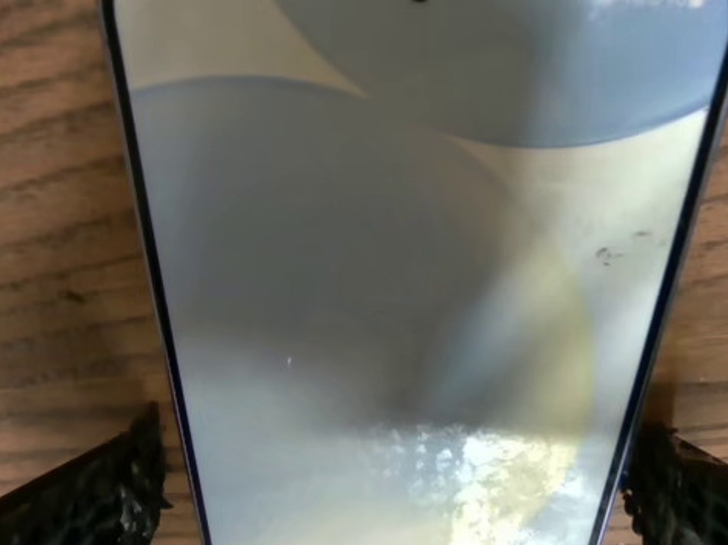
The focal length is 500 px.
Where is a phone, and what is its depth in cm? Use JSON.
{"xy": [420, 162], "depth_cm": 6.9}
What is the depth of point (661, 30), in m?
0.062
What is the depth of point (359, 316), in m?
0.079
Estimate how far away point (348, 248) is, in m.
0.074
